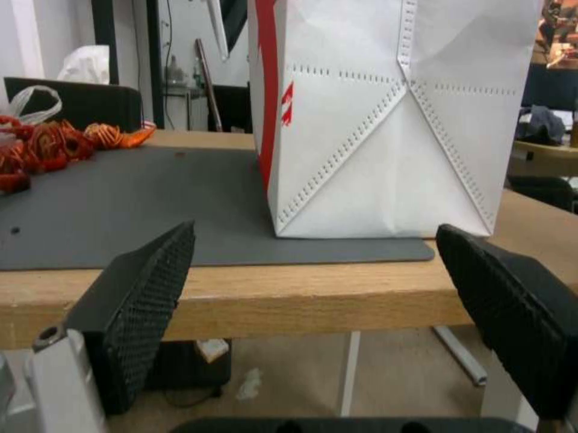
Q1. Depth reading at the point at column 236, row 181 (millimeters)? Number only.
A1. 368

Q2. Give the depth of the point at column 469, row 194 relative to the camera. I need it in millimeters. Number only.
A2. 244

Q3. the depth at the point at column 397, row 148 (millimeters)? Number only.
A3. 228

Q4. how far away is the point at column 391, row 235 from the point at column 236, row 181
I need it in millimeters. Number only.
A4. 202

